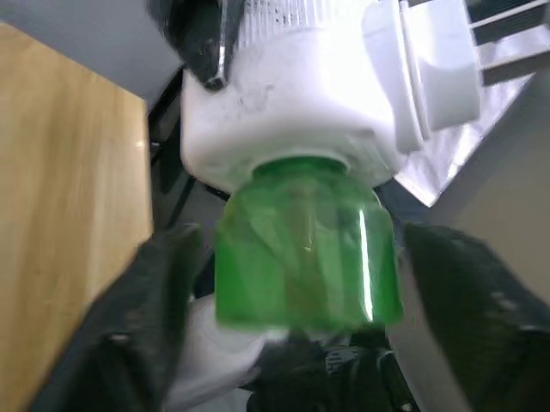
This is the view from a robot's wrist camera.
Input: Estimate depth: pixel (49,320).
Output: 20.7cm
Input: Which is further off, pixel (435,234) or pixel (536,305)?
Output: Pixel (435,234)
Input: How far is pixel (37,190) from where the picture was taken?
Output: 26.3cm
Input: Give the depth of pixel (493,394) relative to the camera.
Output: 6.5cm
Input: How far is pixel (536,305) from pixel (435,234)?
Output: 2.6cm
Input: Pixel (163,298) vs pixel (212,179): is the first one farther from the camera?
Output: No
Input: Work out how far pixel (49,320) is from pixel (493,394).
Output: 23.5cm
